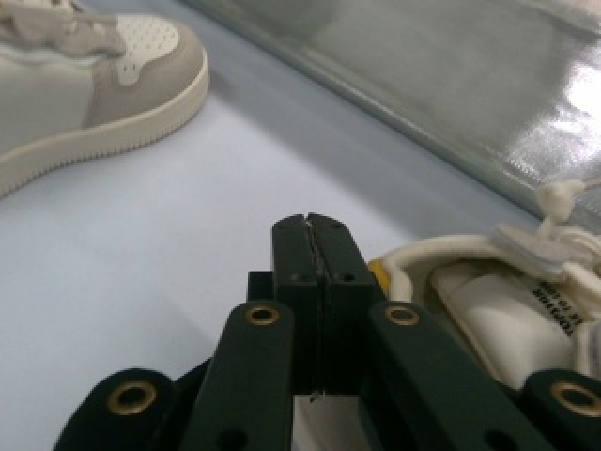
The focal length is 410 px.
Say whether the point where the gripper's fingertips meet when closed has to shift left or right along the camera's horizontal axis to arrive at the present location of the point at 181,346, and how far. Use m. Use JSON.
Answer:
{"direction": "left", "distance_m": 0.043}

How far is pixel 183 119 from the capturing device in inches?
7.99

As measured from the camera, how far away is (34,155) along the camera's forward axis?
160mm

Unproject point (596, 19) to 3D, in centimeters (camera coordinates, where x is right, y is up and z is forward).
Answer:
(25.0, 17.5, 36.4)

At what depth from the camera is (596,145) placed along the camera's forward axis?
0.256 metres

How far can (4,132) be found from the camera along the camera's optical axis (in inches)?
5.64

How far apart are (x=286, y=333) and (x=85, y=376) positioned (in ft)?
0.333

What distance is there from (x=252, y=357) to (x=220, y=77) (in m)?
0.214

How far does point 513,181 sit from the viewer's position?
219 millimetres

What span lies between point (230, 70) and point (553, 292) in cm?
20.4

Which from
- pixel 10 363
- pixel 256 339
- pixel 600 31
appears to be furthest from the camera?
pixel 600 31

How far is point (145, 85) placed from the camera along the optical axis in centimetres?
17.6

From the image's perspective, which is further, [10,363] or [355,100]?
[355,100]

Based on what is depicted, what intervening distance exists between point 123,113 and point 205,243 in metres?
0.068

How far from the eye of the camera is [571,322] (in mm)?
115

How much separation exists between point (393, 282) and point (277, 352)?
4.4cm

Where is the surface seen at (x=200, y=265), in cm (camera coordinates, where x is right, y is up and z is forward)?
(-4.1, -1.6, 16.3)

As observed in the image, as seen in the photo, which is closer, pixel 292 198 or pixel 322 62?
pixel 292 198

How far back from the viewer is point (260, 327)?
6.7 cm

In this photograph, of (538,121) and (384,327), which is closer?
(384,327)

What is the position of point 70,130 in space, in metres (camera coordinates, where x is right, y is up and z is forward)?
(-0.096, 0.040, 0.164)

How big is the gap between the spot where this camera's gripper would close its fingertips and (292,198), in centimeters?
8.3

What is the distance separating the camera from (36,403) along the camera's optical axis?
0.124 meters

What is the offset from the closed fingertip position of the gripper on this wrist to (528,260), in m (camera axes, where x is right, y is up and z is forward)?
(0.061, -0.003, 0.002)

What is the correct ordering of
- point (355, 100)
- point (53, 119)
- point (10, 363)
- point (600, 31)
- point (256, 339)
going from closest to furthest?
point (256, 339)
point (10, 363)
point (53, 119)
point (355, 100)
point (600, 31)

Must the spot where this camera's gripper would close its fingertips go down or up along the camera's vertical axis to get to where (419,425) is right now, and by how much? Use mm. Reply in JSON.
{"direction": "down", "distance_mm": 19}

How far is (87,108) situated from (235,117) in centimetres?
7.9
